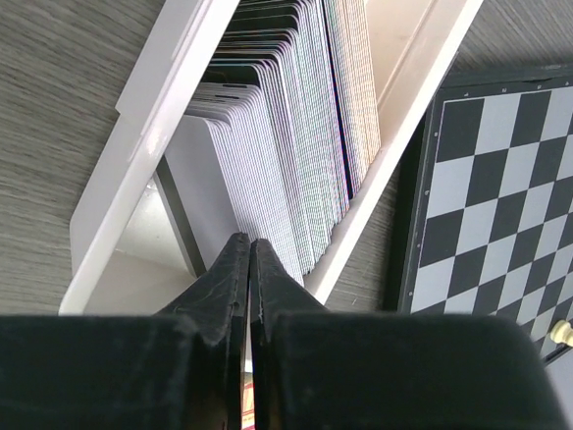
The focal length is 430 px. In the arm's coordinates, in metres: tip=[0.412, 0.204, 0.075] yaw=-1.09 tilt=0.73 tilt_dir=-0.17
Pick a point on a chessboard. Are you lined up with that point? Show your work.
Chessboard: at (525, 155)
Going straight down, the gripper lands at: (189, 196)
Error right in the image ~ 0.237 m
Error up in the image ~ -0.002 m
Image right, in the arm's axes = (cos(yaw), sin(yaw)) = (cos(-1.09), sin(-1.09)) = (0.462, -0.887)
Image up, in the arm's axes = (-sin(yaw), cos(yaw)) = (0.887, 0.462)
Move = error right * image right + error up * image up = 0.237 * (0.462, -0.887) + (-0.002) * (0.887, 0.462) = (0.108, -0.211) m
New position = tip + move = (0.412, 0.204) + (0.108, -0.211) = (0.520, -0.007) m
Distance to move = sqrt(0.108**2 + (-0.211)**2) = 0.237 m
Lined up (within 0.02 m)? 0.237 >= 0.02, so no
